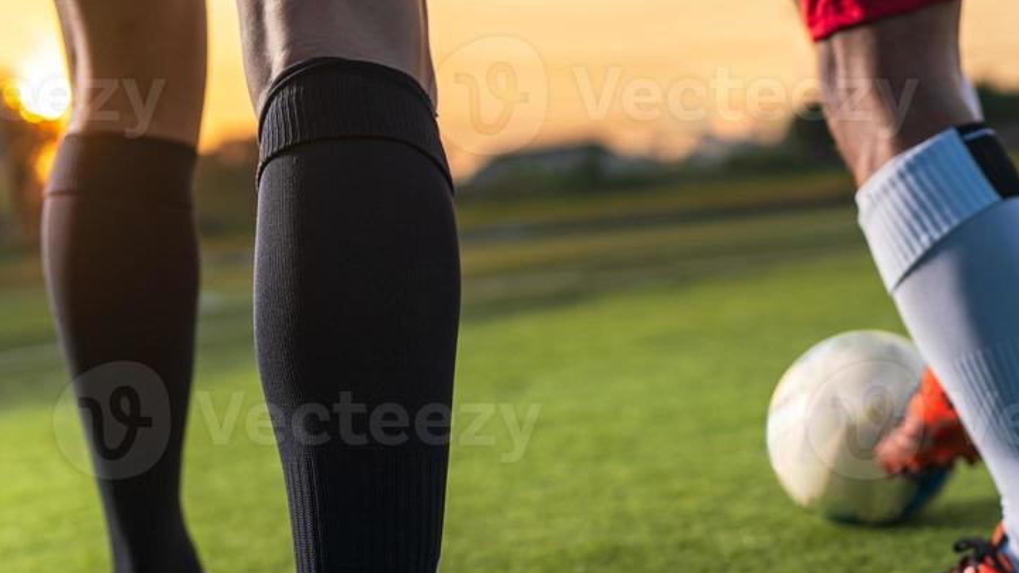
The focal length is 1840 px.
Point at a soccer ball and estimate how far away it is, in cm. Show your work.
Position in the image: (848, 427)
Edge pixels: (846, 334), (848, 521)
Size in the image = √((848 - 846)² + (521 - 334)²) = 187 px
Real size ≈ 19.5 cm
Depth = focal length × real size / size in the image = 1840 × 19.5 / 187 = 191.9 cm
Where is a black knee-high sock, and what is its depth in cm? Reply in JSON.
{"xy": [360, 392], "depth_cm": 103.0}
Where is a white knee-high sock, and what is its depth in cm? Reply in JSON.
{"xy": [989, 335], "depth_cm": 138.4}
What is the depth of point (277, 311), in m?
1.038
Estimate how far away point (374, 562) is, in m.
1.040
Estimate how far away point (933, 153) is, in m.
1.388
